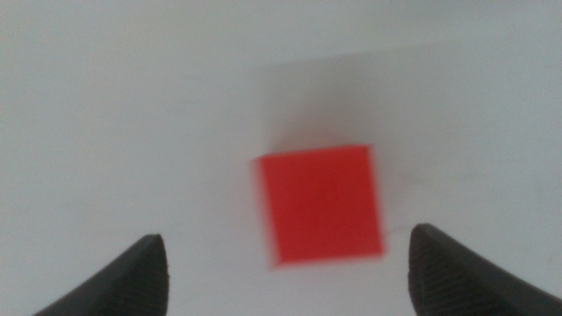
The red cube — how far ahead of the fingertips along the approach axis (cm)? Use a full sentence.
Along the tool axis, the red cube sits beyond the tool tip by 6.0 cm.
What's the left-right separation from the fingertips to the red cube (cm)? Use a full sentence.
The lateral move that lines the hand up with the red cube is 1.2 cm right.
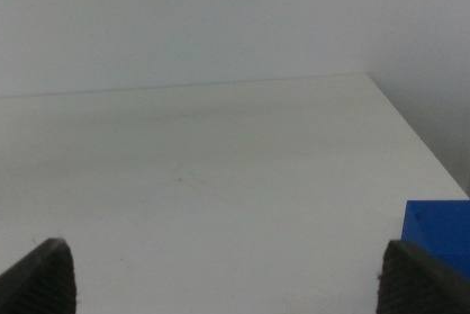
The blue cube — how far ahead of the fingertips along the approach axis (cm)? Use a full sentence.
Along the tool axis, the blue cube sits beyond the tool tip by 16.1 cm.
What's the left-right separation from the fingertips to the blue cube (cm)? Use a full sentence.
The lateral move that lines the hand up with the blue cube is 14.2 cm right.
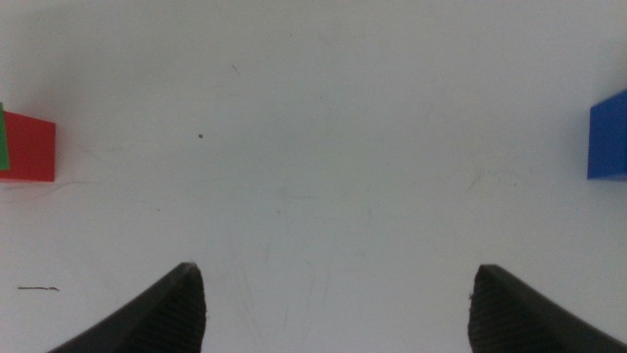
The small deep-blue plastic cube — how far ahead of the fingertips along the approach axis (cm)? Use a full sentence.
Along the tool axis, the small deep-blue plastic cube sits beyond the tool tip by 18.2 cm.
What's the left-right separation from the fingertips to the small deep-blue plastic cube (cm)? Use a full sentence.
The lateral move that lines the hand up with the small deep-blue plastic cube is 18.2 cm right.
